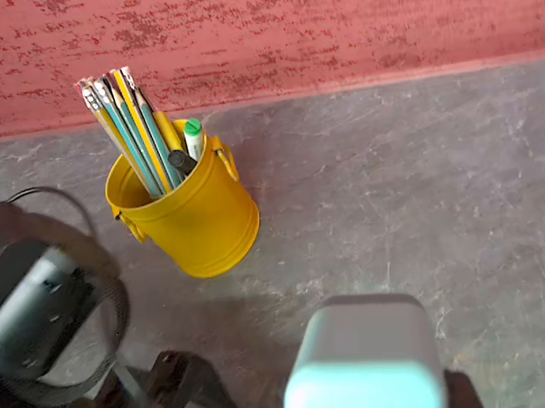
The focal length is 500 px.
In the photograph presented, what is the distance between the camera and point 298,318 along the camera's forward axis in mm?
457

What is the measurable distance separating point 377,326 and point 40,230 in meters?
0.23

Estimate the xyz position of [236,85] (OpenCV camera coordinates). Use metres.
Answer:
(-0.043, -0.148, 0.661)

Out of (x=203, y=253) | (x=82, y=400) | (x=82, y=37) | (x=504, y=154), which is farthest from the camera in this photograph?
(x=82, y=37)

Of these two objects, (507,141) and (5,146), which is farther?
(5,146)

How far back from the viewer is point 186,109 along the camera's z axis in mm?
726

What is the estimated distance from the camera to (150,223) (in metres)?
0.46

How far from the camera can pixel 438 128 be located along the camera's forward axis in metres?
0.50

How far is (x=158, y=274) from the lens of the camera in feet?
1.82

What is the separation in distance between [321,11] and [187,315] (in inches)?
12.66

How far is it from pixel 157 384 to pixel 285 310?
141 mm

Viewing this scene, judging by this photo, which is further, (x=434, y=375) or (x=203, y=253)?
(x=203, y=253)

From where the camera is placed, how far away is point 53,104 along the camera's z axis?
79.0cm

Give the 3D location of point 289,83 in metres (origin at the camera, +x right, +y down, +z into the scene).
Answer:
(0.025, -0.148, 0.642)

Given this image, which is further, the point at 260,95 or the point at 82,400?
the point at 260,95

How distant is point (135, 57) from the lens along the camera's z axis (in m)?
0.67

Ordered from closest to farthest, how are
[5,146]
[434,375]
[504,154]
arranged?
[434,375] < [504,154] < [5,146]

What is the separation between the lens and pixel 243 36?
0.59 meters

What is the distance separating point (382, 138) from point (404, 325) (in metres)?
0.45

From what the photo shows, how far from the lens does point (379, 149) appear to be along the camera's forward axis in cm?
51.8

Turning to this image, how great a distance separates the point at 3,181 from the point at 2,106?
12.2 cm

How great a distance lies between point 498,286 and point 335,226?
163 mm

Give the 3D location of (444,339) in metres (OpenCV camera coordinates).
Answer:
(0.137, 0.098, 0.389)
